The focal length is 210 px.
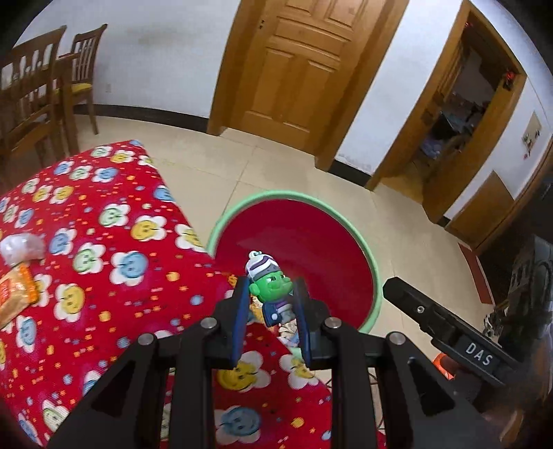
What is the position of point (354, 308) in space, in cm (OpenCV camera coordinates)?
(11.7, 11.7, 27.8)

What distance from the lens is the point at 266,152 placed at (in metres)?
1.508

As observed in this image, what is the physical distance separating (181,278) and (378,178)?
171.0cm

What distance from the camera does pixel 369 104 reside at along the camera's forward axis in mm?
1141

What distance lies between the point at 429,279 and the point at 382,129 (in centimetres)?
110.0

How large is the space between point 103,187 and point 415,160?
3569 millimetres

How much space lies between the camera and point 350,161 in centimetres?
149.2

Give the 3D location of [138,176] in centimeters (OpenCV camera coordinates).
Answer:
(-17.8, -6.8, 23.3)

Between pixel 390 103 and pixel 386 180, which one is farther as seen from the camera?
pixel 386 180

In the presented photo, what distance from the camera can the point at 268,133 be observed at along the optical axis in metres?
1.618

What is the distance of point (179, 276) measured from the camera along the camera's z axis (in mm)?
168

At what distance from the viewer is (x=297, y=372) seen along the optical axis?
140mm

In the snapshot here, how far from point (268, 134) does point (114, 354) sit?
174.9 centimetres

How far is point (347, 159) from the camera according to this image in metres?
1.487

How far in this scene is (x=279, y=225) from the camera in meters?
0.364

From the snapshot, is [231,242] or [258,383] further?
[231,242]

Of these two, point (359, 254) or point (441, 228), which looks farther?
point (441, 228)

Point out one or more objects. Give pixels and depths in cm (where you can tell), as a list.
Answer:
- wooden door (294,66): 120.4 cm
- clear plastic wad (21,247)
- red smiley tablecloth (104,259): 15.0 cm
- orange snack packet (16,294)
